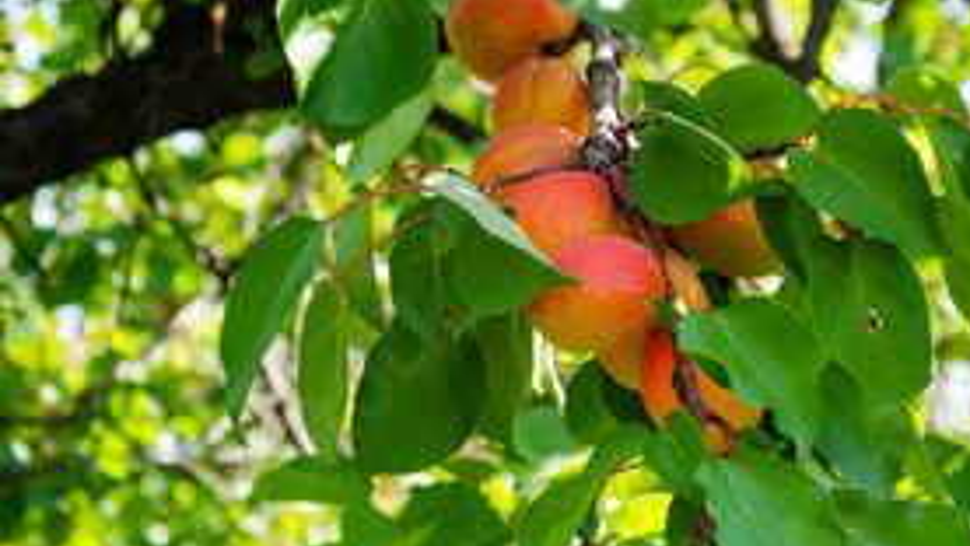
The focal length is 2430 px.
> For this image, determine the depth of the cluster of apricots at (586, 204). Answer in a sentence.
The z-distance from the camera to the cluster of apricots at (586, 204) is 72.7 centimeters.
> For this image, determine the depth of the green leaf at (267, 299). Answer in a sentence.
The camera sees the green leaf at (267, 299) at a depth of 73.0 centimeters.
